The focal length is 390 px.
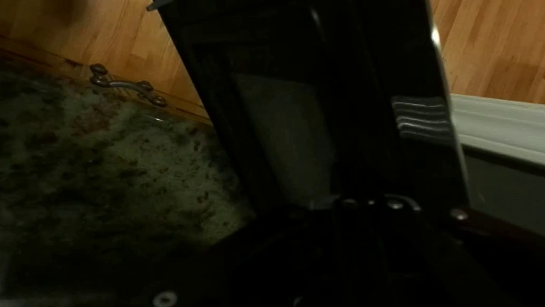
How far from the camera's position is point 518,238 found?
10.6cm

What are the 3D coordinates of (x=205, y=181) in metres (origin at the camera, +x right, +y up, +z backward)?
(-0.076, -0.031, -0.440)

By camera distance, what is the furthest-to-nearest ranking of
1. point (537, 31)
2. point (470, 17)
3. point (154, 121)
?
point (537, 31)
point (470, 17)
point (154, 121)

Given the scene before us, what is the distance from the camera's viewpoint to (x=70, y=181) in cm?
38.2

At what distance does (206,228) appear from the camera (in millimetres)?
455

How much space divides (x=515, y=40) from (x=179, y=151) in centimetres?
192.9

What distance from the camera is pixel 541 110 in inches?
17.45

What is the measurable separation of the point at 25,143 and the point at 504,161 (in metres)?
0.50

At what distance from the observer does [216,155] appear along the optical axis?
0.44 metres

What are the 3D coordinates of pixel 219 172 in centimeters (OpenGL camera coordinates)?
(-6.1, -2.2, -44.5)

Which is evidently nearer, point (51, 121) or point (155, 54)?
point (51, 121)

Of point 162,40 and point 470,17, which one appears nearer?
point 162,40

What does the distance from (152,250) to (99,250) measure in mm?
53

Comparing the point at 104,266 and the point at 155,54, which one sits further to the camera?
the point at 155,54

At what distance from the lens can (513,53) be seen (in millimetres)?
1816

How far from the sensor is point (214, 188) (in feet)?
1.47

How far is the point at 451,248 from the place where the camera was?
97mm

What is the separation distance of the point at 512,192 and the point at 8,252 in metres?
0.52

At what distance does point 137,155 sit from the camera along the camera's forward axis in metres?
0.40

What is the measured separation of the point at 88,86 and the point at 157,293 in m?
0.34

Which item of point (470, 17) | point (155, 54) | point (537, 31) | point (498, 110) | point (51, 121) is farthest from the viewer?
point (537, 31)

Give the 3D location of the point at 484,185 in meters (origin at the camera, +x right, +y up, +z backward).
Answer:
(0.242, -0.036, -0.439)

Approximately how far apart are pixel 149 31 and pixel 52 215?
38.34 inches
